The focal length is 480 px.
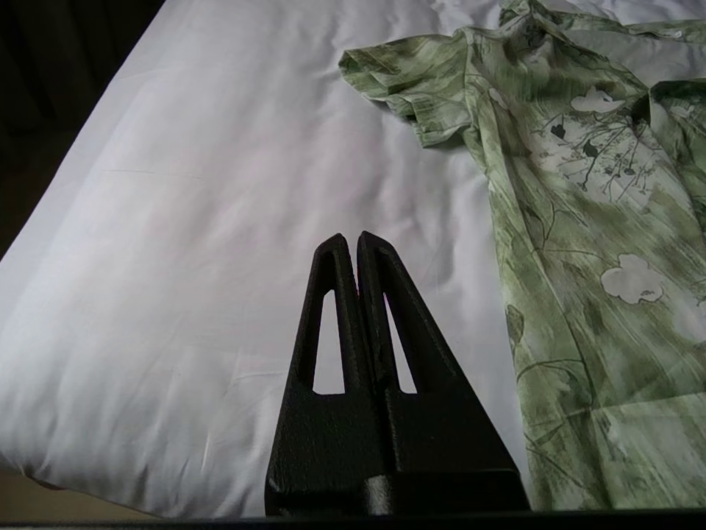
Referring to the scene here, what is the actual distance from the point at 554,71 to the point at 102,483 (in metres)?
0.557

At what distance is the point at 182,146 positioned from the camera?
0.396m

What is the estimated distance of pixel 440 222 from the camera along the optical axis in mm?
405

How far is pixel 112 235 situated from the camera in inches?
12.95

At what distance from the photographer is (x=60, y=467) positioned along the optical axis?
266 mm

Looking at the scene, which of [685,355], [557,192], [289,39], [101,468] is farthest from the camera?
[289,39]

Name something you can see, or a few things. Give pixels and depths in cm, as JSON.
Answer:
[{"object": "shirt", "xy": [611, 221], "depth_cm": 41.5}]

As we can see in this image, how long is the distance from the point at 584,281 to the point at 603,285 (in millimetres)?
14

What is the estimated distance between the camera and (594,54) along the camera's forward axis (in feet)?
1.809

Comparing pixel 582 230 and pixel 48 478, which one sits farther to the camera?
pixel 582 230

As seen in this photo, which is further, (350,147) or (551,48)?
(551,48)

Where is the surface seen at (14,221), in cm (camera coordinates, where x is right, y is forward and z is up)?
(-87.7, 115.0, 11.2)

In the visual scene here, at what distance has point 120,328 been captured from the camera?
0.951ft

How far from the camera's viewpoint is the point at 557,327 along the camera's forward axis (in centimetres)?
33.1

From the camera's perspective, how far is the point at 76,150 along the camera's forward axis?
15.04 inches

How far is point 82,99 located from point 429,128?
1.282m

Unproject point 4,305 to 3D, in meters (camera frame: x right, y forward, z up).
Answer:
(-0.234, 0.297, -0.027)

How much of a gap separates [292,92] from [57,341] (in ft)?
1.066
